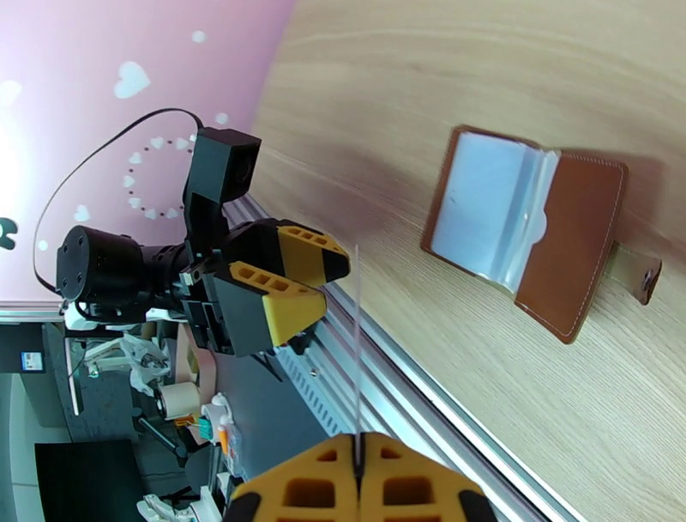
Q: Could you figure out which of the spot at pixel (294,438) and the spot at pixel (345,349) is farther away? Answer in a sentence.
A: The spot at pixel (294,438) is the more distant one.
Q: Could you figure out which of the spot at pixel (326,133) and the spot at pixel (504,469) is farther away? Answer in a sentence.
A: The spot at pixel (326,133) is the more distant one.
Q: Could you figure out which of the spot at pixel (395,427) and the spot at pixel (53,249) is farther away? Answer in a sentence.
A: The spot at pixel (53,249) is the more distant one.
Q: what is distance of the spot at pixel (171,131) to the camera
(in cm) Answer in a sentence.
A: Its depth is about 56.6 cm.
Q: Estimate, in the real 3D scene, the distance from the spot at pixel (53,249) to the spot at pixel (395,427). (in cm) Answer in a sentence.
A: I'd say 70.1 cm.
